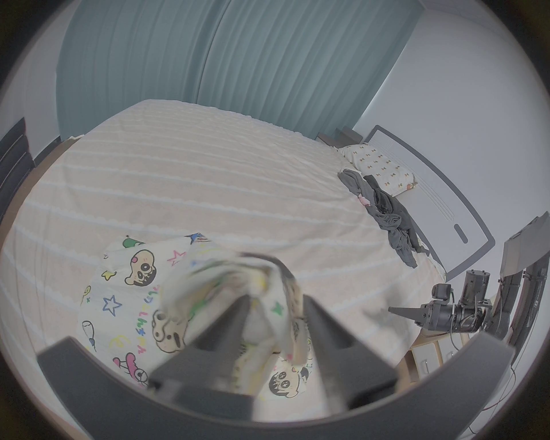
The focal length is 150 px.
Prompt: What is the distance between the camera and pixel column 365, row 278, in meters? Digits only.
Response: 0.338

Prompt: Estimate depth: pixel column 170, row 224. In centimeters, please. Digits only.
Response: 24.0

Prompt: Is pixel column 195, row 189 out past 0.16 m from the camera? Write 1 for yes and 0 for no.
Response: 1

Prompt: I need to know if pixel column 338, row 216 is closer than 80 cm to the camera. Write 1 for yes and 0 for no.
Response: 1

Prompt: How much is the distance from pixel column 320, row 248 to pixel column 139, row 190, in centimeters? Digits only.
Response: 43.6

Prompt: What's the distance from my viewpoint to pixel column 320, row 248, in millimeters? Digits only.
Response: 344

